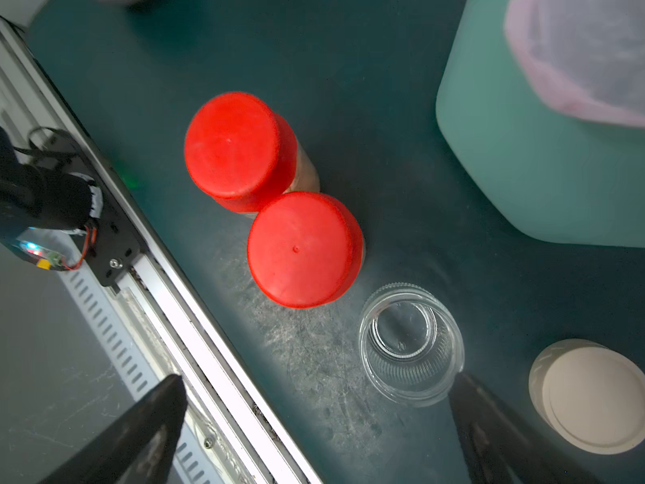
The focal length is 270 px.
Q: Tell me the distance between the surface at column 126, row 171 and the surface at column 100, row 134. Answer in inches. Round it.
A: 3 inches
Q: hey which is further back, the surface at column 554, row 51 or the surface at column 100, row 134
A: The surface at column 100, row 134
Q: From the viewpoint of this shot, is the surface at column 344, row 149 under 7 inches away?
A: Nope
